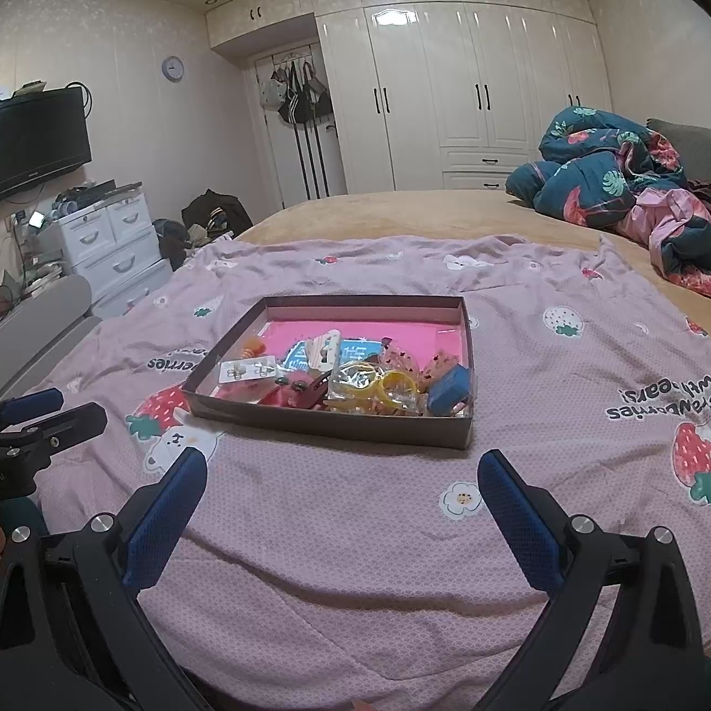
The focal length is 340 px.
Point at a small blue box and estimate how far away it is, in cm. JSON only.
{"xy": [453, 388], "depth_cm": 27.2}
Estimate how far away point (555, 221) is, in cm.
92.3
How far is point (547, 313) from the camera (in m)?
0.410
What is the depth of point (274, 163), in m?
3.053
